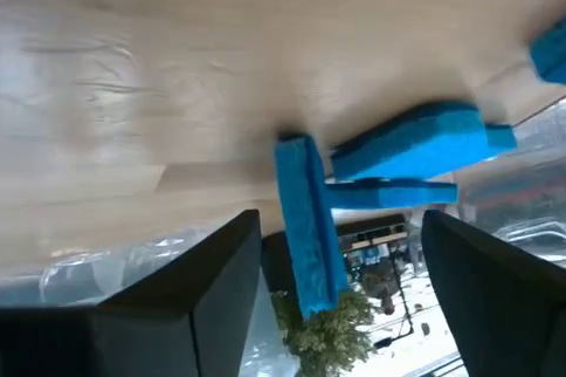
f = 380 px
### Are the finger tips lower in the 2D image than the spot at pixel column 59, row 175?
Yes.

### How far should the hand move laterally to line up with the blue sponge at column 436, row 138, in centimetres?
5 centimetres to the right.

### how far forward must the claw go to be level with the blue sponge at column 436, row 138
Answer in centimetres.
Roughly 7 centimetres.

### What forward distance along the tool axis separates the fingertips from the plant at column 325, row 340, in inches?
Roughly 10 inches.

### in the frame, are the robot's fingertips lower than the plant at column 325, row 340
No.

